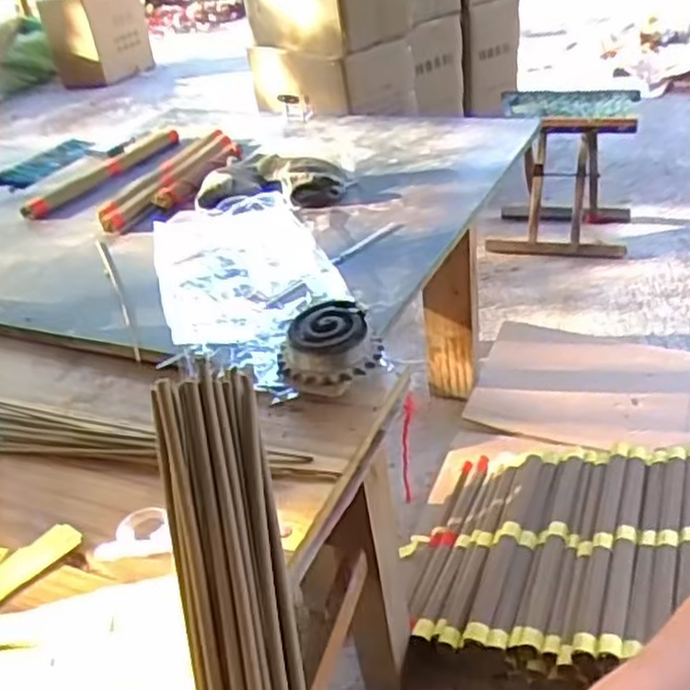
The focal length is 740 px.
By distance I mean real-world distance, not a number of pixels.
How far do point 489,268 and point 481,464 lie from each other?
2.119ft

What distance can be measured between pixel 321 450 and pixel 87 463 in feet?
0.61

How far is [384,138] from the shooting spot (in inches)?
43.56

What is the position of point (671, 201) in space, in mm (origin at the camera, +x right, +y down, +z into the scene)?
(797, -352, 1799)

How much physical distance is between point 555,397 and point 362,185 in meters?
0.50

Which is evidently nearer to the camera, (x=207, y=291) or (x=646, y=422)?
(x=207, y=291)

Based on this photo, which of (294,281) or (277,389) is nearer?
(277,389)

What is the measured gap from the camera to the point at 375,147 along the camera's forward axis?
1.09m

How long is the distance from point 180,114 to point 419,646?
98.7 centimetres

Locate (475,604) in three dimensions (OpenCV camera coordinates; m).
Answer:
(0.145, 0.290, 0.822)

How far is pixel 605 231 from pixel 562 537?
38.63 inches

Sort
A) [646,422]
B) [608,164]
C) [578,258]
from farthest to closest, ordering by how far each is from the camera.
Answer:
[608,164], [578,258], [646,422]

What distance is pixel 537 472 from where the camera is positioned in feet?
3.15

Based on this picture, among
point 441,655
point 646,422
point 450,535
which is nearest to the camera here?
point 441,655

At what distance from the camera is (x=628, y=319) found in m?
1.40

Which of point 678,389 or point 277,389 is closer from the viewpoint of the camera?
point 277,389

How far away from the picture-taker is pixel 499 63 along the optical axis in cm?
231.1

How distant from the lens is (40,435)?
61.6 cm

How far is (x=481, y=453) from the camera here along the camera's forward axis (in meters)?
1.12

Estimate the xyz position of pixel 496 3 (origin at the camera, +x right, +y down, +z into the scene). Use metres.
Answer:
(0.449, -1.015, 2.186)

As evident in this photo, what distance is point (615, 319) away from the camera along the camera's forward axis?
4.589ft

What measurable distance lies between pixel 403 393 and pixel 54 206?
0.65 meters

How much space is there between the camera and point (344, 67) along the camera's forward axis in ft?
6.41
